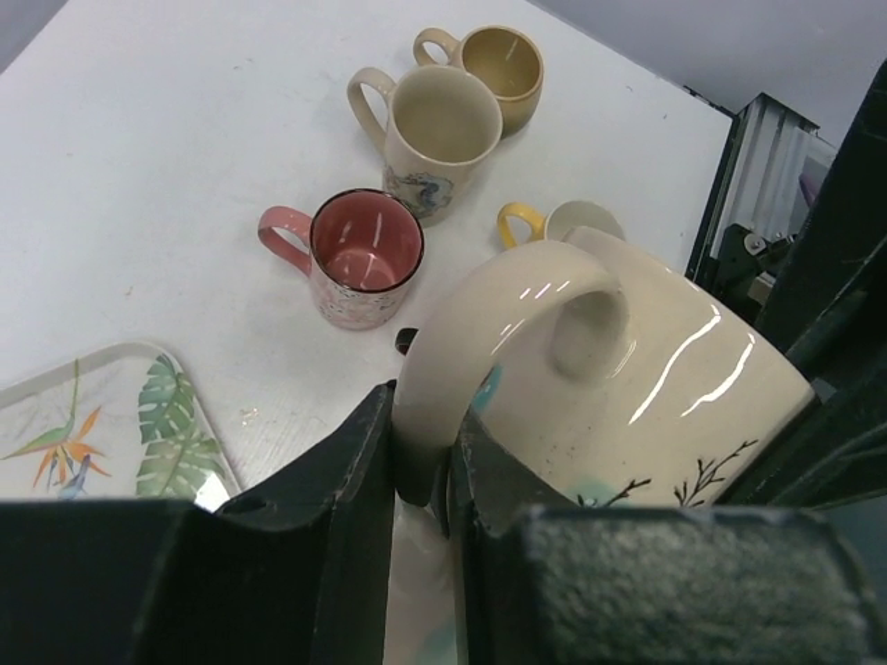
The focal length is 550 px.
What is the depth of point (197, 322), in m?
0.485
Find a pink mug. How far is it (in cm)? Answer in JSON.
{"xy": [365, 241], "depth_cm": 50.6}
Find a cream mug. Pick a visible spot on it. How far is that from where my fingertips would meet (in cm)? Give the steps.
Where the fingertips would meet: pixel (422, 401), depth ≈ 14.9 cm
Cream mug: pixel (639, 395), depth ≈ 13.1 cm
Ahead = object depth − fingertip depth = 13.1 − 14.9 = -1.8 cm
Right of the fingertips ≈ 5.3 cm
Down from the fingertips ≈ -0.3 cm
Total distance = √(ahead² + right² + down²) = √((-1.8)² + 5.3² + (-0.3)²) = 5.6 cm
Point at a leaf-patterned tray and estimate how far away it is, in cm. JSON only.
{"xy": [112, 423], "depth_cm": 44.7}
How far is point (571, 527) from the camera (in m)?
0.033
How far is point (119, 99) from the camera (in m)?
0.517
